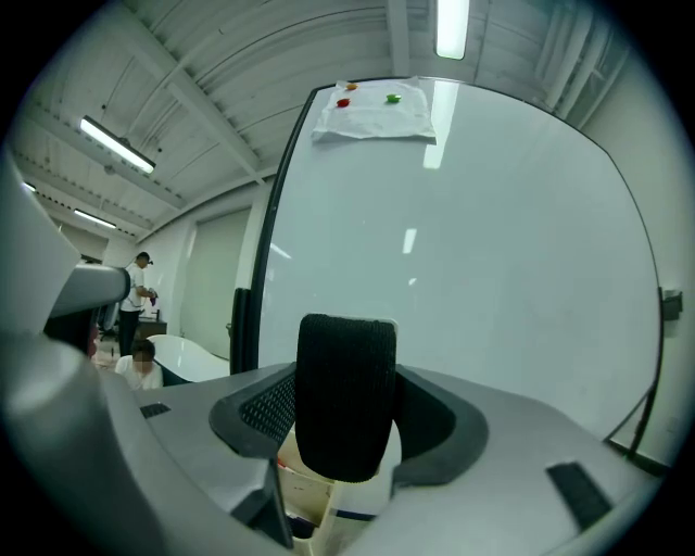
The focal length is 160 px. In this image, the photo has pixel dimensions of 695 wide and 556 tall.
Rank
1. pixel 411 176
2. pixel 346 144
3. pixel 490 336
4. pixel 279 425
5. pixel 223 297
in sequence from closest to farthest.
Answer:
pixel 279 425
pixel 490 336
pixel 411 176
pixel 346 144
pixel 223 297

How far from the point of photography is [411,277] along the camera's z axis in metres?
0.155

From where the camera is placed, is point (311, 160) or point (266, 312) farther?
point (311, 160)

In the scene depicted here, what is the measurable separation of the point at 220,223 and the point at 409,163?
2.883 m

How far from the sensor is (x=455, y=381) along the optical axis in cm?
6.9

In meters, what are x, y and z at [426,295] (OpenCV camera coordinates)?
(0.075, 0.013, 0.149)

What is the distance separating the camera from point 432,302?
0.480 ft

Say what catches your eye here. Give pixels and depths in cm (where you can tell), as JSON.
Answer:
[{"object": "paper sheet", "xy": [375, 114]}, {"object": "eraser", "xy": [345, 396], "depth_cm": 8.1}]

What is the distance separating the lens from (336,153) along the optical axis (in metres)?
0.208

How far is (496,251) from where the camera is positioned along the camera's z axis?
0.139 meters

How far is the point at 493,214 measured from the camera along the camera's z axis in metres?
0.146

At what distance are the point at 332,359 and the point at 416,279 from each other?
110mm

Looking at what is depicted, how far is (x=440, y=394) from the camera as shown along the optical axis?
60mm

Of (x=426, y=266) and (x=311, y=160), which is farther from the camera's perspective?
(x=311, y=160)

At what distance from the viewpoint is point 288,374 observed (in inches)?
3.50

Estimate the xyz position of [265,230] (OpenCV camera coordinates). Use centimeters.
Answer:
(-11.3, -7.1, 20.4)

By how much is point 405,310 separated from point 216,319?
8.187ft
